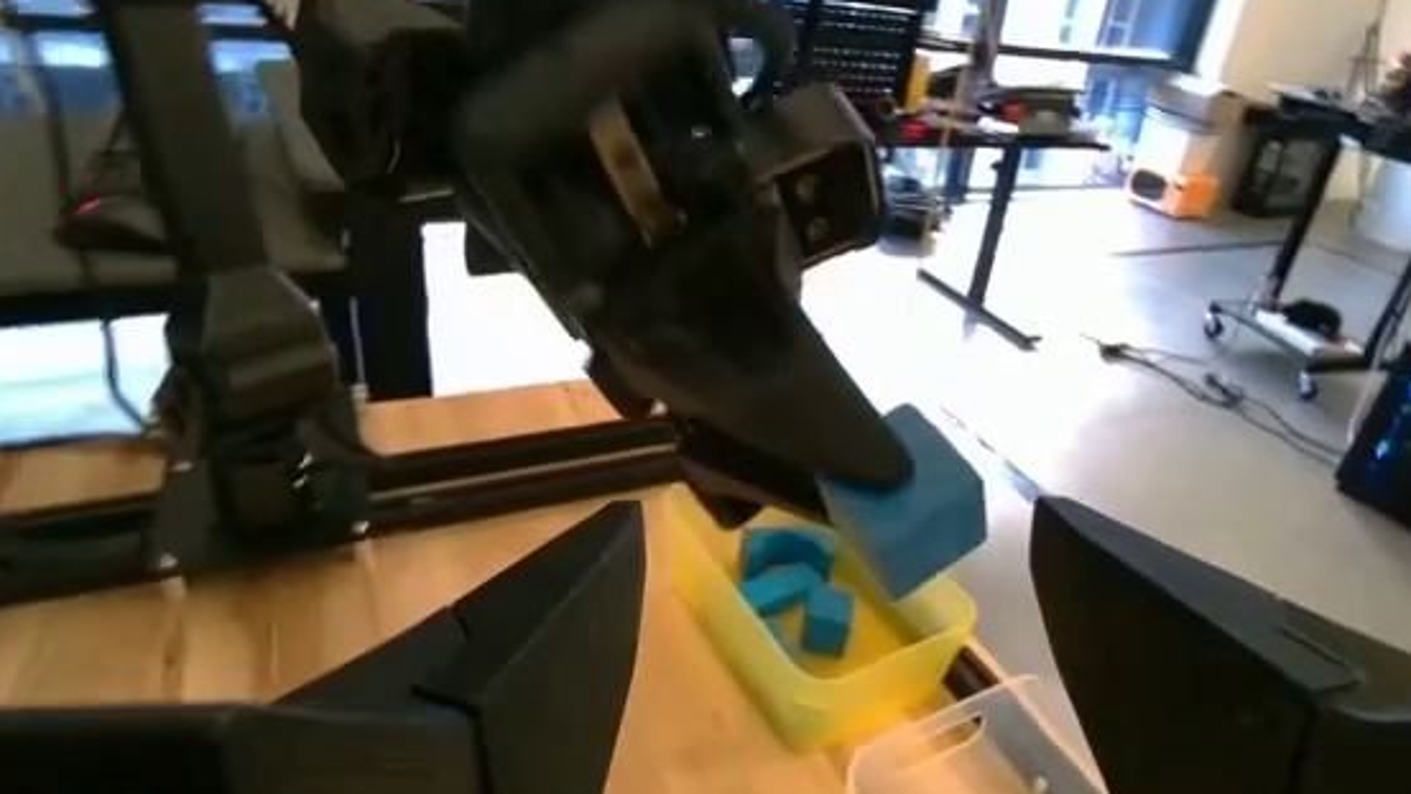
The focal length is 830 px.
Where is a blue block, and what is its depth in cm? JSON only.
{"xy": [830, 606], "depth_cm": 52.8}
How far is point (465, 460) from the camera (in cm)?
63.7
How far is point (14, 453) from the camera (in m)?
0.597
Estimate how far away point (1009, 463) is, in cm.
245.5
